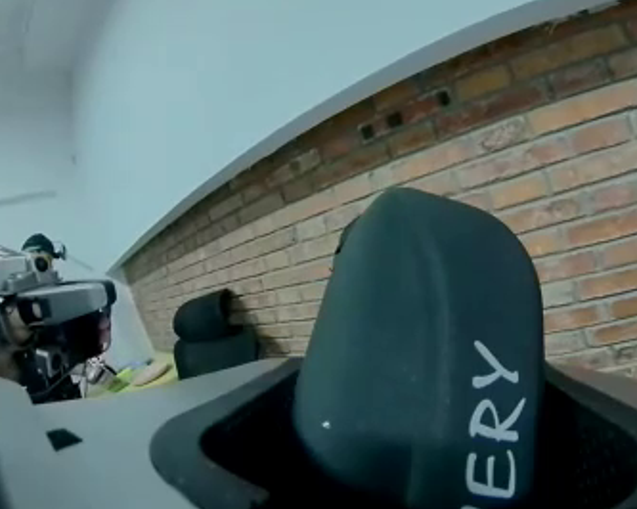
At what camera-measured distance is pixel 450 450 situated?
0.064m

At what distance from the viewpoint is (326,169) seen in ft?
2.429

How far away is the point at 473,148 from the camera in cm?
49.2

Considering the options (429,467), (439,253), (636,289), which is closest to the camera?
(429,467)

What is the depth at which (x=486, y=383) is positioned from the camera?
71 mm

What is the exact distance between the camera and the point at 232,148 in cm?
73.9

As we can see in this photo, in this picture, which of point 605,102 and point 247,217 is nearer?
point 605,102

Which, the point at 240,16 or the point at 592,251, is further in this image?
the point at 240,16

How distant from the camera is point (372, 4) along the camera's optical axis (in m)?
0.411

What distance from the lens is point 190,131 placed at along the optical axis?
854 mm

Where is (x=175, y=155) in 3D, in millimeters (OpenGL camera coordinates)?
(-489, 311, -944)

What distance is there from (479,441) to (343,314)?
0.192 feet

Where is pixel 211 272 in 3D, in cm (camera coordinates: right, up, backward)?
(-45.6, -7.9, -127.5)

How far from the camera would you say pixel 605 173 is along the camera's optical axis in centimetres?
33.8

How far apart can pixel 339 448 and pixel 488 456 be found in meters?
0.043

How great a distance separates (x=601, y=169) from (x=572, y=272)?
214mm

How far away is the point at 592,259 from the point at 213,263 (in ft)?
4.170

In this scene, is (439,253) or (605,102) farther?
(605,102)

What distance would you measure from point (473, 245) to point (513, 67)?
55.0 centimetres

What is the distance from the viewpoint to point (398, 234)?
10.2 centimetres

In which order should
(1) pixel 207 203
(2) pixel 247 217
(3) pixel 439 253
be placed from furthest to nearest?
(1) pixel 207 203, (2) pixel 247 217, (3) pixel 439 253

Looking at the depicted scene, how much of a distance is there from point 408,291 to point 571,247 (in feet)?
1.812

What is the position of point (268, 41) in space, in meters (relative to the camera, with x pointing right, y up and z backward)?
(-0.141, 0.473, -0.580)
